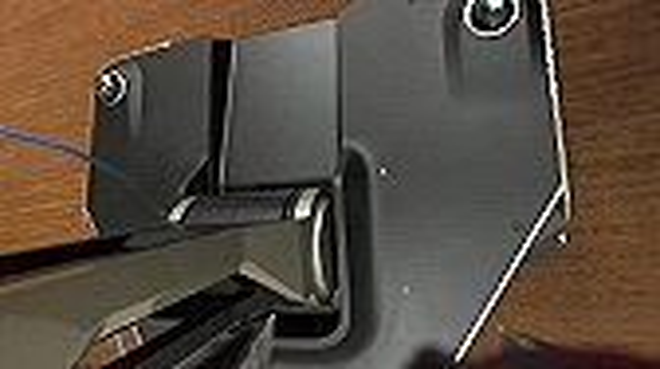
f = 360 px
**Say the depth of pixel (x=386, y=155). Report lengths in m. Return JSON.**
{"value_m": 0.405}

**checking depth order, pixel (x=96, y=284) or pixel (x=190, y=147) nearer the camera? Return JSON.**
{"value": "pixel (x=96, y=284)"}

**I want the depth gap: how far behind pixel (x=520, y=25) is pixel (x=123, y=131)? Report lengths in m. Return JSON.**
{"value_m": 0.161}

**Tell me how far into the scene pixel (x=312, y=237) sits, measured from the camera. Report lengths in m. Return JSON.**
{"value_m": 0.335}

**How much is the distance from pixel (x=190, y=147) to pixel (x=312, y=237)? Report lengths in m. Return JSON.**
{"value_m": 0.257}

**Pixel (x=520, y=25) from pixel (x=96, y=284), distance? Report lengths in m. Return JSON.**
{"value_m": 0.433}

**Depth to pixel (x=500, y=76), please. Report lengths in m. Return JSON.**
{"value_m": 0.380}

